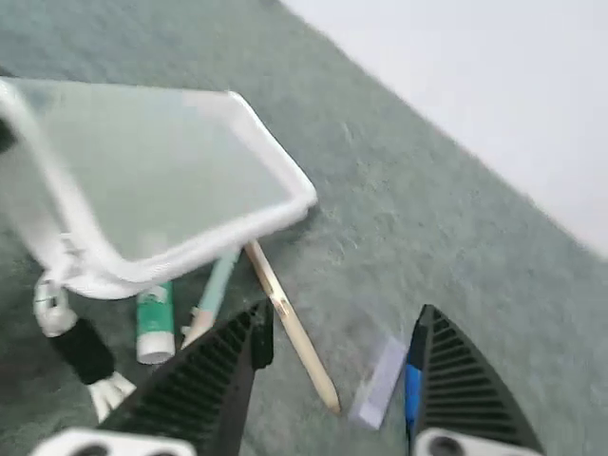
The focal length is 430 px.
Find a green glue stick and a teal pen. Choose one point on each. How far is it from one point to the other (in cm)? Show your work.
Green glue stick: pixel (155, 301), depth: about 26.4 cm
Teal pen: pixel (205, 313), depth: about 27.2 cm
Difference across the image: about 3.0 cm
Depth difference = 27.2 - 26.4 = 0.8 cm
Distance = sqrt(difference across the image^2 + depth difference^2) = sqrt(3.0^2 + 0.8^2) = 3.1 cm
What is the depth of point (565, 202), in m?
0.483
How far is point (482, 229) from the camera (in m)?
0.437
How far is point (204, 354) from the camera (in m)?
0.098
